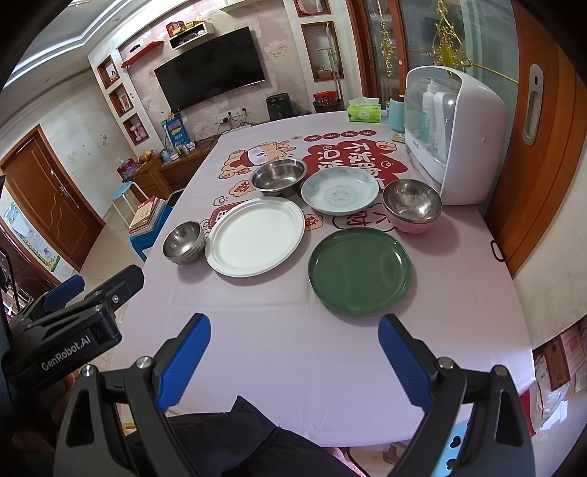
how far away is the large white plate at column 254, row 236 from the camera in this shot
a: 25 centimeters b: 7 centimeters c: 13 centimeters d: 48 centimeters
d
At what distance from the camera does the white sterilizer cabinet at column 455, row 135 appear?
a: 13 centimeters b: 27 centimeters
b
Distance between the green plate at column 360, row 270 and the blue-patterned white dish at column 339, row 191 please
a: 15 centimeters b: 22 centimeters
b
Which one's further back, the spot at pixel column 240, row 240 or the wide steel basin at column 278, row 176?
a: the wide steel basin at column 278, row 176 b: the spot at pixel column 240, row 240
a
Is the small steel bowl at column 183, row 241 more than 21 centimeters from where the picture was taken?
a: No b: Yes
b
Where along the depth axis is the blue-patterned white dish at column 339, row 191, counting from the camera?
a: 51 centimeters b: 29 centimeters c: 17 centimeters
a
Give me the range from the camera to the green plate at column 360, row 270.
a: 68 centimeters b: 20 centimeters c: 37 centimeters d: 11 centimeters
c
